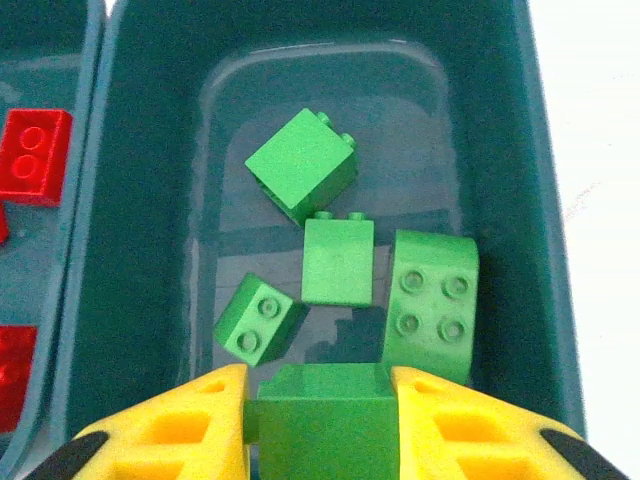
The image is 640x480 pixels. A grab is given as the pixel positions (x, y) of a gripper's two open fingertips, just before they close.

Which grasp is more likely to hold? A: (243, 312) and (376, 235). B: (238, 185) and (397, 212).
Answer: B

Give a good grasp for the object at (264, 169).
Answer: [[230, 250], [404, 294]]

